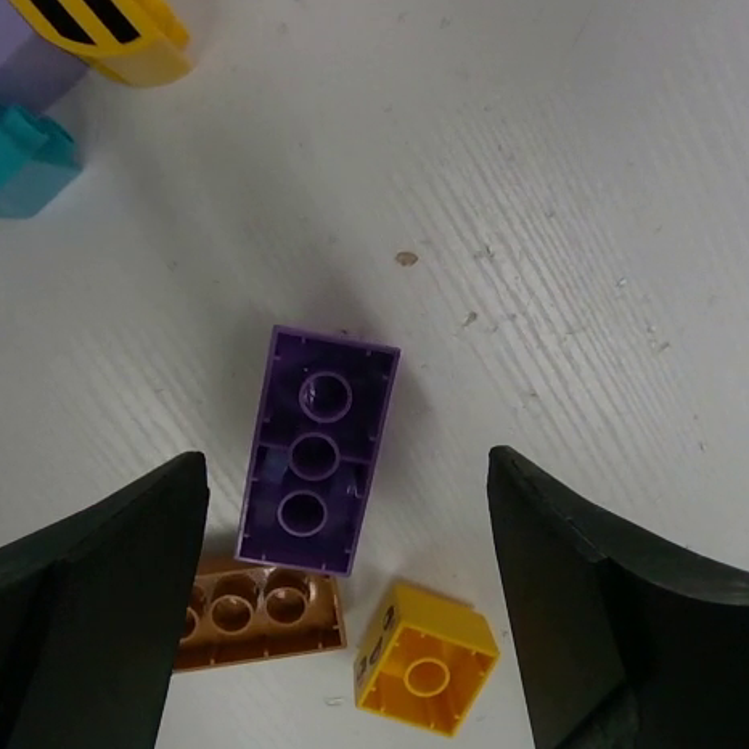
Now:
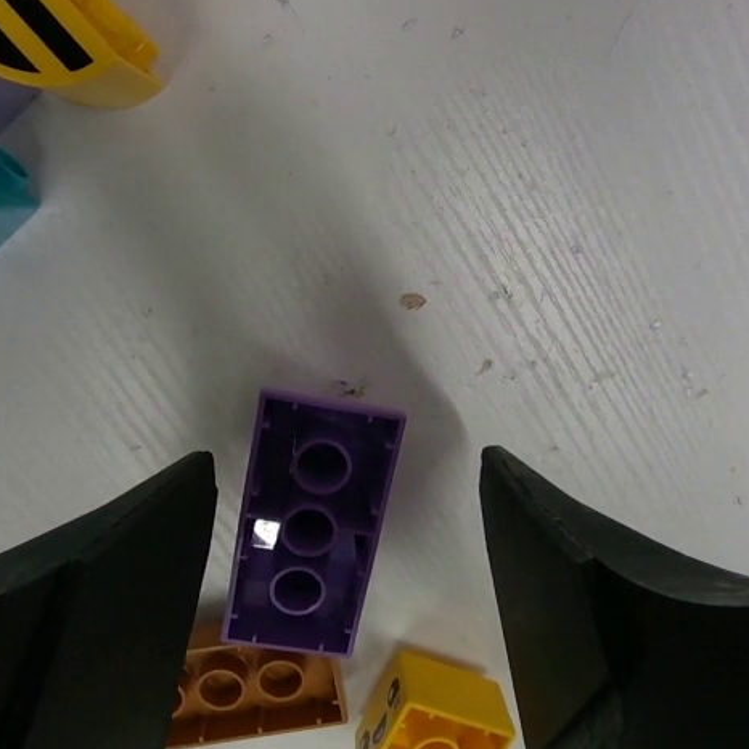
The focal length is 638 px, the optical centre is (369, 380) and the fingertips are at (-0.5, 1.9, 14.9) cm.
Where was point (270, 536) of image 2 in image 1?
[279, 464]
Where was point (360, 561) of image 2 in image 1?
[359, 487]
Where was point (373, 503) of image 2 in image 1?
[371, 432]
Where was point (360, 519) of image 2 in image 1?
[359, 451]
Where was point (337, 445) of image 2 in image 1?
[339, 377]
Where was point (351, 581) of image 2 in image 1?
[350, 506]
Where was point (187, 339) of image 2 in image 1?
[206, 291]
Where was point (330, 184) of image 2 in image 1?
[334, 154]
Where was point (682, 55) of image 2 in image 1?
[639, 46]
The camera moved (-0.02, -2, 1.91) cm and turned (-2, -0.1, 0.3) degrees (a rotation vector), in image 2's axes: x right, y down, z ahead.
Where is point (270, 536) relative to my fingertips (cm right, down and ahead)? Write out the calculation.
Same point in image 1: (279, 464)
Lens distortion: small
Without the rotation = (279, 464) rotated by (2, 0.1, -0.3) degrees = (281, 442)
Shift in y = 442 - 536 = -94 px
Pixels from centre = 442 - 380 = 62 px
Depth = (focal length * move down - pixels from centre * move ahead) / shift = (638 * (-2) - 62 * 1.91) / (-94) = (-1276 - 118.42) / (-94) = -1394.42 / (-94) = 14.8 cm
Right of the camera = (x - centre x) * depth / focal length = (270 - 369) * 14.8 / 638 = -2.3 cm
Down from the camera = (y - centre y) * depth / focal length = (536 - 380) * 14.8 / 638 = 3.6 cm
Offset = (right, down, depth) - fingertips = (-2.3, 3.6, 14.8) - (-0.5, 1.9, 14.9) = (-1.8, 1.7, -0.1) cm
Would closing now pinch that exact spot? maybe
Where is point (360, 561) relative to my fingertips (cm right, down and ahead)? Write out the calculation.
Same point in image 1: (359, 487)
Lens distortion: small
Without the rotation = (359, 487) rotated by (2, 0.1, -0.3) degrees = (361, 464)
Shift in y = 464 - 561 = -97 px
Pixels from centre = 464 - 380 = 84 px
Depth = (focal length * move down - pixels from centre * move ahead) / shift = (638 * (-2) - 84 * 1.91) / (-97) = (-1276 - 160.44) / (-97) = -1436.44 / (-97) = 14.8 cm
Right of the camera = (x - centre x) * depth / focal length = (360 - 369) * 14.8 / 638 = -0.2 cm
Down from the camera = (y - centre y) * depth / focal length = (561 - 380) * 14.8 / 638 = 4.2 cm
Offset = (right, down, depth) - fingertips = (-0.2, 4.2, 14.8) - (-0.5, 1.9, 14.9) = (0.3, 2.3, -0.1) cm
Would closing now pinch that exact spot? maybe
